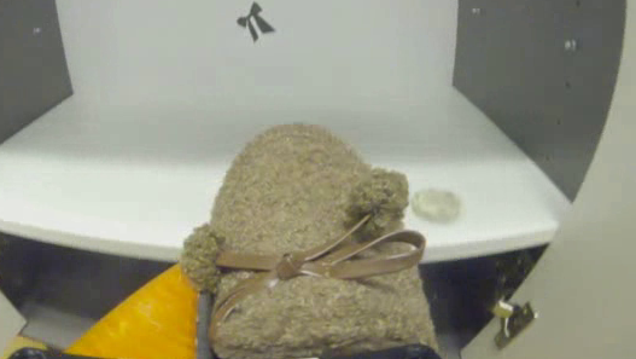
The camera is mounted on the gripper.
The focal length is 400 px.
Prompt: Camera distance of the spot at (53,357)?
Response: About 6.7 centimeters.

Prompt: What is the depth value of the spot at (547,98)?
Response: Looks like 27.0 centimeters.

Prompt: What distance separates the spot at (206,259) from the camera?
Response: It's 11.9 centimeters away.

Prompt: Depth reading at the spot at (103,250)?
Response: Roughly 21.6 centimeters from the viewpoint.

